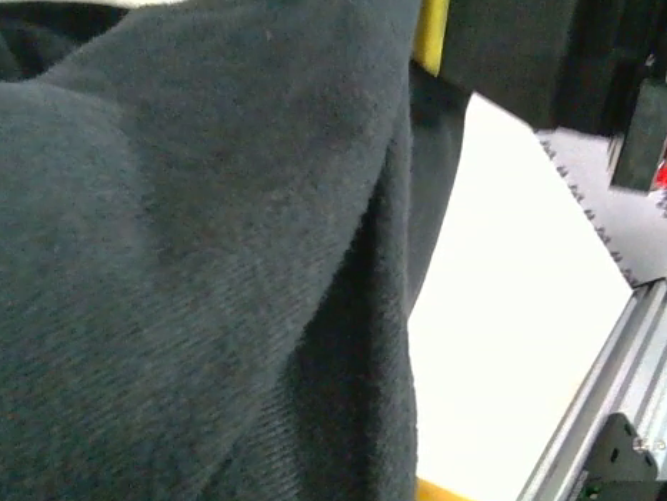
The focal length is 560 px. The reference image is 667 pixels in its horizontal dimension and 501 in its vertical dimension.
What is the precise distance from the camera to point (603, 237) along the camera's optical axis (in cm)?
63.7

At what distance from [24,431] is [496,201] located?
1.554ft

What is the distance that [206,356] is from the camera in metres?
0.061

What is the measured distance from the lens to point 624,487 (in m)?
0.393

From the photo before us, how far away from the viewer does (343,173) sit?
0.254ft

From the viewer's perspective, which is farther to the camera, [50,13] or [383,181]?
[50,13]

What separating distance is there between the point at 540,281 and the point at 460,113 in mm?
353

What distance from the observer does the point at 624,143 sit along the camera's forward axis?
4.94 inches

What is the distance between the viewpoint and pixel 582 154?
2.006 feet

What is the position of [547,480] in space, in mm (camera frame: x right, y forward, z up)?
(161, 405, -173)

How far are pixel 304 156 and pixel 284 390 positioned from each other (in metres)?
0.032

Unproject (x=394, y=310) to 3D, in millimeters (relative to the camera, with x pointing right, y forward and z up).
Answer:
(8, 71, -8)

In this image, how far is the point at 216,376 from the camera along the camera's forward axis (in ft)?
0.200

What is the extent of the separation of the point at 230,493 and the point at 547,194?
0.535 m

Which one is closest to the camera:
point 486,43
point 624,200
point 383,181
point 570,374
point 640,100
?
point 383,181

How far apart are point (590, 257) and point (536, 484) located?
0.245 metres

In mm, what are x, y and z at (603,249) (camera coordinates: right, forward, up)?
(277, 566, 2)

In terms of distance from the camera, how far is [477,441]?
38.3cm

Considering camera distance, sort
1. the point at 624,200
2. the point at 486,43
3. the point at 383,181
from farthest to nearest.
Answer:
the point at 624,200
the point at 486,43
the point at 383,181

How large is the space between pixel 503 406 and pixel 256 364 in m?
0.385

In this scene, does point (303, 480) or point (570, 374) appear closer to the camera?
point (303, 480)

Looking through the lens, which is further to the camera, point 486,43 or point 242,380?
point 486,43

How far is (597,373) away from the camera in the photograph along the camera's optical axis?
1.606 feet
